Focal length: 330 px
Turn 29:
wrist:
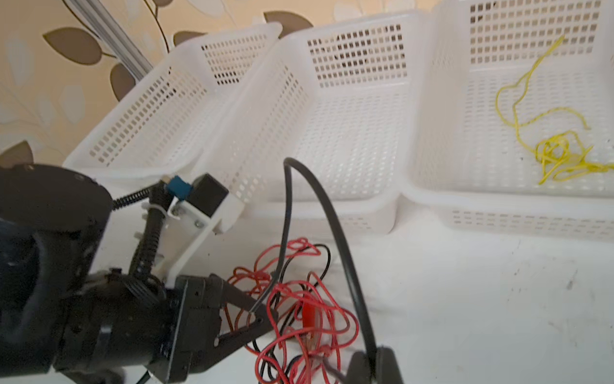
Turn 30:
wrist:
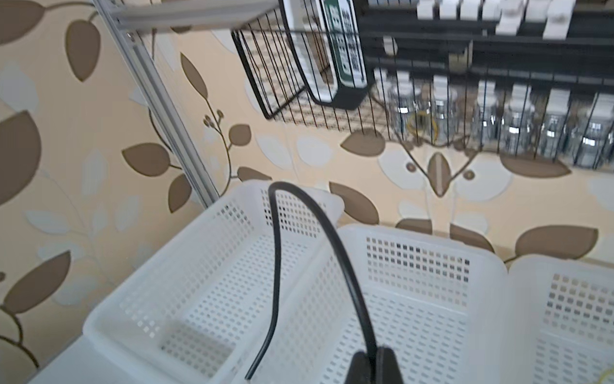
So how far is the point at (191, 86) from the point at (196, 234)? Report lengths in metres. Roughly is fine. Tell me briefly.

I'd say 0.27 metres.

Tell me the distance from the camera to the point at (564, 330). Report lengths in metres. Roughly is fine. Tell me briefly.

That's 0.38 metres.

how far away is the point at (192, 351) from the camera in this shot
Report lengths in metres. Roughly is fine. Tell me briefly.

0.56 metres from the camera.

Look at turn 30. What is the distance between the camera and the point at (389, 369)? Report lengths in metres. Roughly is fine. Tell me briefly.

It's 0.08 metres away.

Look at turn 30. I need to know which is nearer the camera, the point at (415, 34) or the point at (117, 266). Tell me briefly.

Should be the point at (415, 34).

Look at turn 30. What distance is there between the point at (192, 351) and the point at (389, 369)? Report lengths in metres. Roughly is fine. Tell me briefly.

~0.55 metres

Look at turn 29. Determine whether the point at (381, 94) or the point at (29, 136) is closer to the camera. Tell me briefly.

The point at (381, 94) is nearer.

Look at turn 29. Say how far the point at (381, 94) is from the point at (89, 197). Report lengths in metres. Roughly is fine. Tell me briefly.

Around 0.43 metres.

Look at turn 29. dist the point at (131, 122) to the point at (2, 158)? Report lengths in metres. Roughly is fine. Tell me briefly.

Straight line: 0.24 metres.

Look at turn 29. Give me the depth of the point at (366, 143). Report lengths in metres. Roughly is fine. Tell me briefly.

0.48 metres from the camera.

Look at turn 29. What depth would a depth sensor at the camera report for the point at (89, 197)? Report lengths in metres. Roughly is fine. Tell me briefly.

Looks like 0.23 metres.

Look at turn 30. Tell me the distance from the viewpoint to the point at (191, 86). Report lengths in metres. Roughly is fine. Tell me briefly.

The camera is 0.70 metres from the point at (191, 86).

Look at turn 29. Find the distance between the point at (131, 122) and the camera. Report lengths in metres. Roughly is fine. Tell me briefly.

Close to 0.65 metres.

